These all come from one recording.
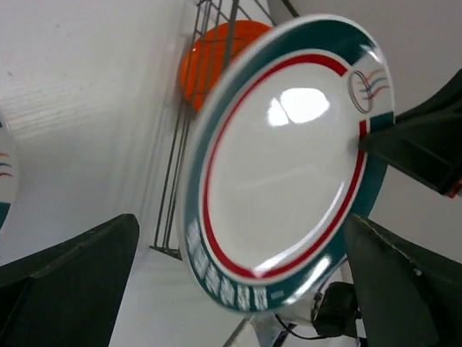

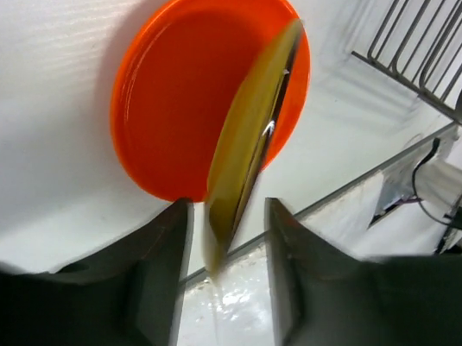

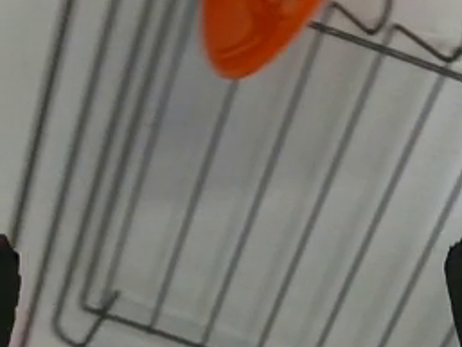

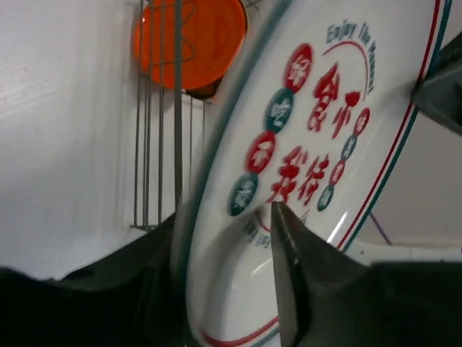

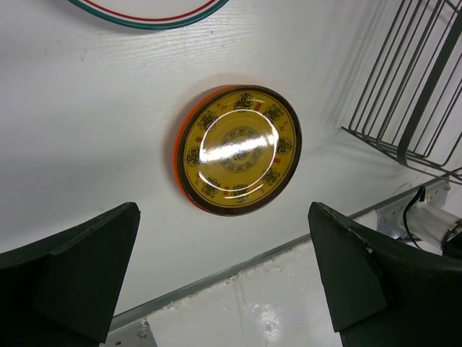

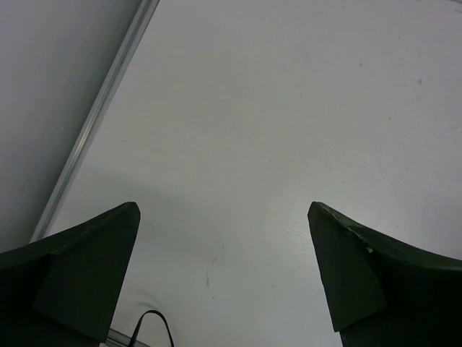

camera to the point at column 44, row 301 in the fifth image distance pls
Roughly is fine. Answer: Somewhere near 8 cm.
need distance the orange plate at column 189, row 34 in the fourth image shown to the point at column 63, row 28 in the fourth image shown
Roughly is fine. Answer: Roughly 14 cm.
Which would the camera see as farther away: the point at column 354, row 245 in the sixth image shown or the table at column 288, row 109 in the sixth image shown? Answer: It's the table at column 288, row 109 in the sixth image shown.
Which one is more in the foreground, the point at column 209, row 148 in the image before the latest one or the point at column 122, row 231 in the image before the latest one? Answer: The point at column 122, row 231 in the image before the latest one, I think.
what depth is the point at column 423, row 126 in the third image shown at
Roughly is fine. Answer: Estimated at 35 cm.
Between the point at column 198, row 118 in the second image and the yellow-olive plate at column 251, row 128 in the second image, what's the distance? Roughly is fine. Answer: Looks like 9 cm.
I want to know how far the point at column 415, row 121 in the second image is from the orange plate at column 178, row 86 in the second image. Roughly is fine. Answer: approx 37 cm
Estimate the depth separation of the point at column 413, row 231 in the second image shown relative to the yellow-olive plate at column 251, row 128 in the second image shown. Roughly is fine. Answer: By about 58 cm.
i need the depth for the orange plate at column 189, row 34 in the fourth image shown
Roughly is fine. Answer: Looks like 43 cm.
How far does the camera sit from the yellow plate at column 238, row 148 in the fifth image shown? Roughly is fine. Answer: Depth: 32 cm.
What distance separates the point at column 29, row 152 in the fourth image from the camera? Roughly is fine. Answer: The point at column 29, row 152 in the fourth image sits about 34 cm away.
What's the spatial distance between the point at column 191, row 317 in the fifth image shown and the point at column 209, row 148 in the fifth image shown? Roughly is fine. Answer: Straight line: 24 cm.
